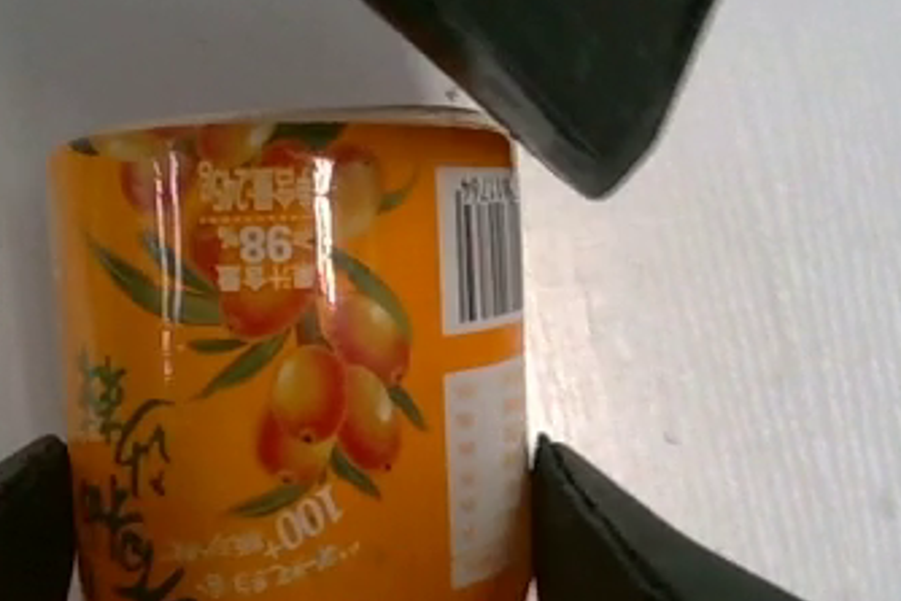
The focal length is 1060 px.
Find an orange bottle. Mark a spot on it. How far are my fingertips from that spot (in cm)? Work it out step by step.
Where the fingertips would meet: pixel (303, 468), depth ≈ 14.9 cm
Orange bottle: pixel (298, 421), depth ≈ 11.2 cm
Forward = object depth − fingertip depth = 11.2 − 14.9 = -3.7 cm
Right of the fingertips ≈ 0.1 cm
Down from the fingertips ≈ -0.9 cm
Total distance = √(forward² + right² + down²) = √((-3.7)² + 0.1² + (-0.9)²) = 3.8 cm
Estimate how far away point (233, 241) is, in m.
0.109
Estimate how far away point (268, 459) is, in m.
0.113
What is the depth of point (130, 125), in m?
0.186
